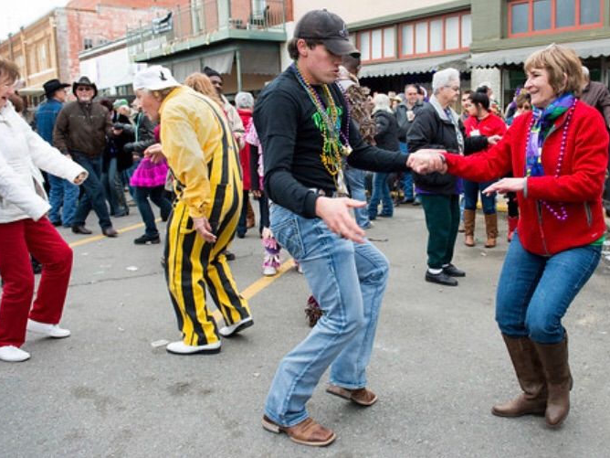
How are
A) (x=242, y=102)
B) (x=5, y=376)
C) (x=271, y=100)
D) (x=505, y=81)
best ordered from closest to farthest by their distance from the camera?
(x=271, y=100)
(x=5, y=376)
(x=242, y=102)
(x=505, y=81)

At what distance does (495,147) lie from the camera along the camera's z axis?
10.7 ft

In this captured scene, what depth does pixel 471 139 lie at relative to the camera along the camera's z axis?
443 centimetres

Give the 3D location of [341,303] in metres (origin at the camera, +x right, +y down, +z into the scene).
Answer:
(0.17, 0.34, 2.85)

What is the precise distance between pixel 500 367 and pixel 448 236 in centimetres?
220

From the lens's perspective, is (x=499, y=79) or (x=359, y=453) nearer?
(x=359, y=453)

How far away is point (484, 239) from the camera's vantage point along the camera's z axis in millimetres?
7734

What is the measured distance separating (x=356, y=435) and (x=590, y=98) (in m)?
6.84

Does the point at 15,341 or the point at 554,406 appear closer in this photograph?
the point at 554,406

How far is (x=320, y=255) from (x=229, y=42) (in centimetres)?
1999

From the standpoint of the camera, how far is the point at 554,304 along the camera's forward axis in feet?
9.32

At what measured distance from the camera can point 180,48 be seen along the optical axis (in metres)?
23.5

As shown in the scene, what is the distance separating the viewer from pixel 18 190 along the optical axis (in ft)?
12.7

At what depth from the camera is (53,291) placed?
441 cm

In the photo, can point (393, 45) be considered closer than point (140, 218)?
No

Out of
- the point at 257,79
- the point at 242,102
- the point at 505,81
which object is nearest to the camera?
the point at 242,102

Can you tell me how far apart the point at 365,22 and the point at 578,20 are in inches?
255

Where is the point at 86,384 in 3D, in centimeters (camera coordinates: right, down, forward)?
(-132, 94, 373)

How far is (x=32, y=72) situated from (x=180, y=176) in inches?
2008

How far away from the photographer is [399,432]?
10.1ft

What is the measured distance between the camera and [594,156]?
2.79 m

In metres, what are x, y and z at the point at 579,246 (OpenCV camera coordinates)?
(1.28, 0.08, 2.89)

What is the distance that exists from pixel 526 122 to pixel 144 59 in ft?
83.4
